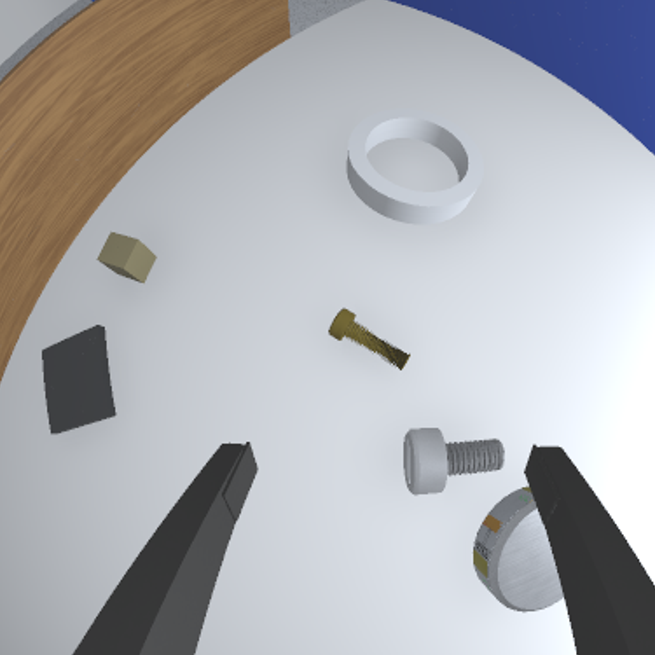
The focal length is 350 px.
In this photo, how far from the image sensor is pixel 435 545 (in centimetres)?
18.3

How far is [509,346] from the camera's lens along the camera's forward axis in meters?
0.213

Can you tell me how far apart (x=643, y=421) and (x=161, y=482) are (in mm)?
373

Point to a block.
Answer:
(126, 257)

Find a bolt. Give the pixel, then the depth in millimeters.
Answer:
(364,336), 203 millimeters

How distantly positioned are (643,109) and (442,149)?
349mm

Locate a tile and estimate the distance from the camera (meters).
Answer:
(77, 381), 0.208 meters

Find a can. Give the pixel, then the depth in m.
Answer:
(517, 554), 0.147 m

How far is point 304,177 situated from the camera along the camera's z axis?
9.78 inches

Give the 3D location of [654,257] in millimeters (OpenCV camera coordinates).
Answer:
(314, -82, 230)

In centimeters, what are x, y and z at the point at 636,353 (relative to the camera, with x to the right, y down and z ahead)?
(25.5, 1.4, 20.8)

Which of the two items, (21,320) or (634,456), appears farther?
(21,320)

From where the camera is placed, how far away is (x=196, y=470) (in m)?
0.200

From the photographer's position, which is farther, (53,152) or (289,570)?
(53,152)

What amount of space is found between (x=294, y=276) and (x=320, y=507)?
14.7 centimetres

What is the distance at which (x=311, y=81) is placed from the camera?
27.9cm

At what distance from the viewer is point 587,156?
0.258 meters

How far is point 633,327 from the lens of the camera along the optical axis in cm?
21.3

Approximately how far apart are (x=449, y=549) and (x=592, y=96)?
0.565 metres

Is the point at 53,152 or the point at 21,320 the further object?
the point at 21,320

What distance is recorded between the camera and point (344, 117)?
26.4cm
